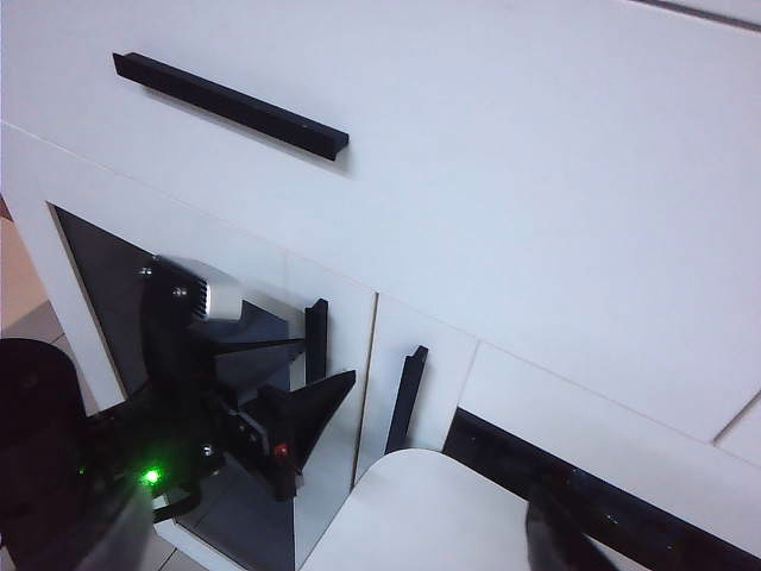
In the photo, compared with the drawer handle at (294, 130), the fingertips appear lower.
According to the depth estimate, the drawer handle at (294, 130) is 10.8 in from the camera.
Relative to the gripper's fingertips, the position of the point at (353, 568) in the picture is lower.
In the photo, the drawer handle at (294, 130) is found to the left of the gripper.
